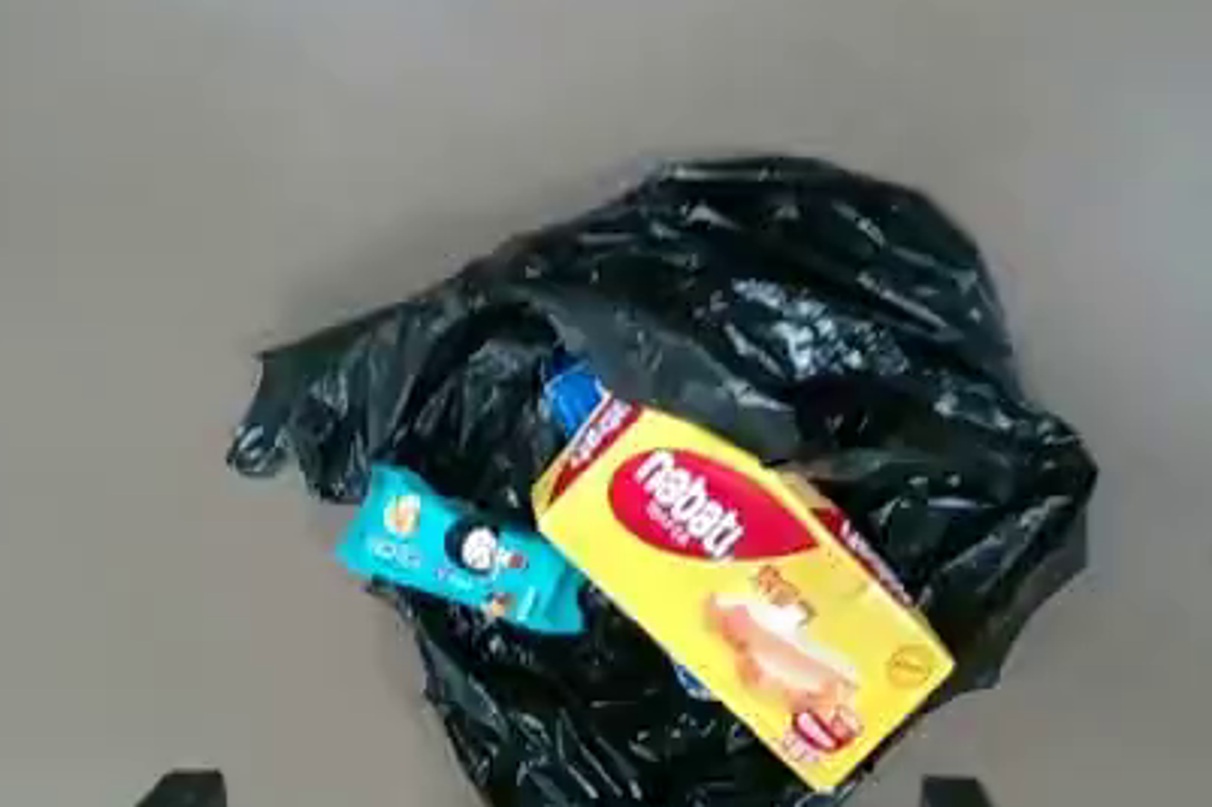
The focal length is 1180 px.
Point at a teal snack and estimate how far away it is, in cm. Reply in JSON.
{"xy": [412, 536], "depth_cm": 58.3}
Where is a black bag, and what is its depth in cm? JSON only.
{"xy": [796, 306], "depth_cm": 55.1}
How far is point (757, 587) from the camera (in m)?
0.543
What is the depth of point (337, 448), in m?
0.609
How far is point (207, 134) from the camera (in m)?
0.575
